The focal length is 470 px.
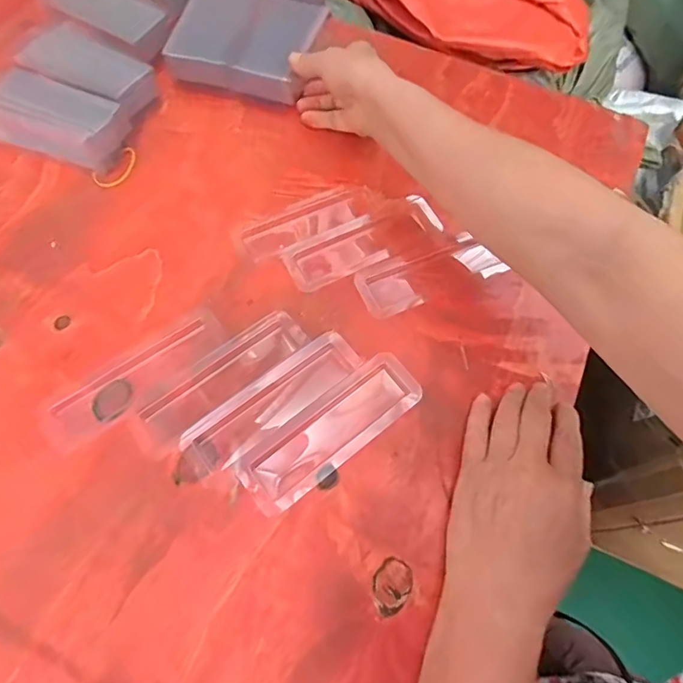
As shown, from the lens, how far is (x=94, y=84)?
414 millimetres

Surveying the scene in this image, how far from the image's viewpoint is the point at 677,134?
84.6 cm

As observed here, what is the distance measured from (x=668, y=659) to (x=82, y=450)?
73.8 cm

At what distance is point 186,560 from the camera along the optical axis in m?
0.308

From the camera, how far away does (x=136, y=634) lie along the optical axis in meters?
0.293

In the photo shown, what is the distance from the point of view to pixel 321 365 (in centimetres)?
36.0

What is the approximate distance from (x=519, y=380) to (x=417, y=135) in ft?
0.657

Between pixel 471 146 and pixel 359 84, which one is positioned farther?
pixel 359 84

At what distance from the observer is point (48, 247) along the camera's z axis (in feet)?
1.293

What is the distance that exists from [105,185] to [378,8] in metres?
0.446

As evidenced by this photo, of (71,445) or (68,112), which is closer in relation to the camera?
(71,445)

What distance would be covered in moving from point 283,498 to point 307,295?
0.155 metres

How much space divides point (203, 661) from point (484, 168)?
353mm

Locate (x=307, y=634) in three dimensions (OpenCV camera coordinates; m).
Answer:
(-0.021, 0.178, 0.298)

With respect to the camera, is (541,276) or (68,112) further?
(68,112)

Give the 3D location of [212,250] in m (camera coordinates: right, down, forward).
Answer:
(-0.110, -0.078, 0.399)

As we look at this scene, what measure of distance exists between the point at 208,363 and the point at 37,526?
0.150 meters

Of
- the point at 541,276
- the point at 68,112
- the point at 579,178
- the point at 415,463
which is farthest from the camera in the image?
the point at 68,112

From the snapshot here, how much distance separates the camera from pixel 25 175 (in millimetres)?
420

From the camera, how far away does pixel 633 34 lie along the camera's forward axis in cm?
93.4

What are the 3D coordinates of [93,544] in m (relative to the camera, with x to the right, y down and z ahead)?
(-0.161, 0.131, 0.313)

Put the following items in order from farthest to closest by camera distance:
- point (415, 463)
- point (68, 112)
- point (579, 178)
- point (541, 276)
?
point (68, 112)
point (415, 463)
point (541, 276)
point (579, 178)

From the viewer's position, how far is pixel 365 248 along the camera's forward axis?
0.401 m
